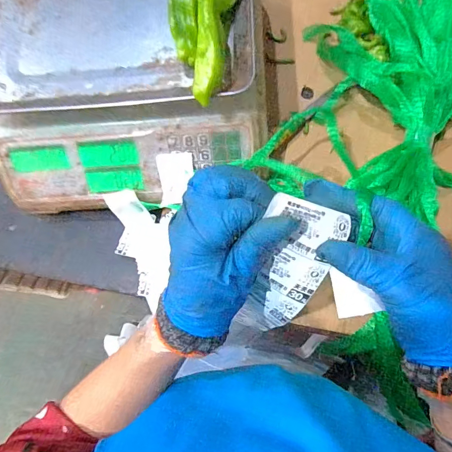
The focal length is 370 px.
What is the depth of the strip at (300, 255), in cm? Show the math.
Edges: (279, 192), (278, 327)
Real span ≈ 10.2 cm
Span in the image = √((279 − 278)² + (327 − 192)²) = 135 px
Distance = focal length × real span / span in the image = 370 × 10.2 / 135 = 28.0 cm
